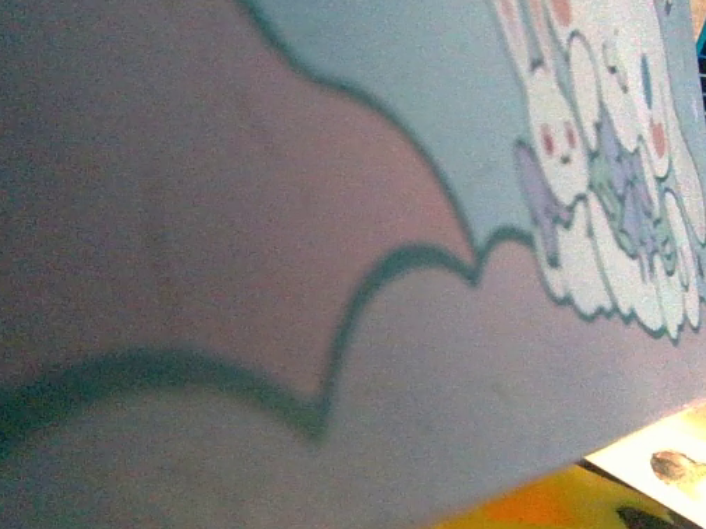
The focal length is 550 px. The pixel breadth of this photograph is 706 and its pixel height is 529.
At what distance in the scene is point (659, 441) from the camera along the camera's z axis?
382mm

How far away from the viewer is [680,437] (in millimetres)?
372

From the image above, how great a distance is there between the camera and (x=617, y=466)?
409mm

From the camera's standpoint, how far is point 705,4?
490mm

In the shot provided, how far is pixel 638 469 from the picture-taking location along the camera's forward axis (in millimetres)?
399
